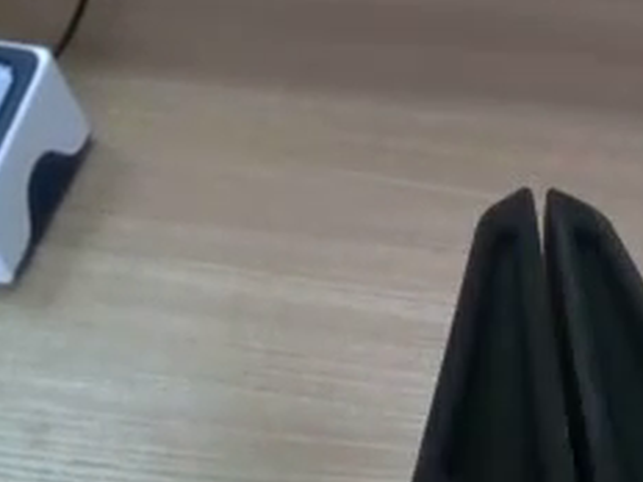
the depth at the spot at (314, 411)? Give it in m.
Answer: 0.438 m
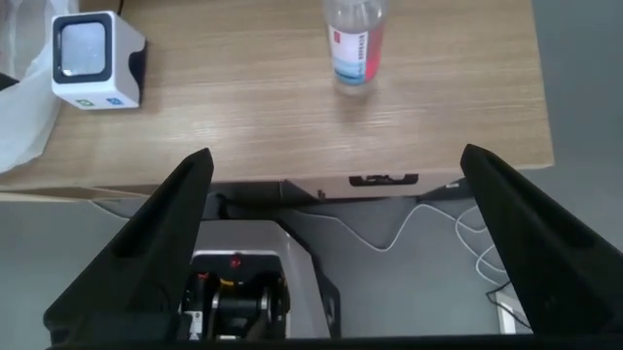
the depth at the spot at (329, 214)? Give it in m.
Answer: 1.141 m
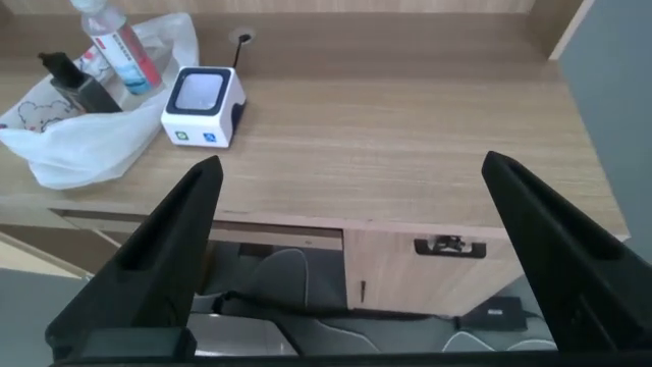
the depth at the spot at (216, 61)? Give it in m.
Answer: 0.633 m
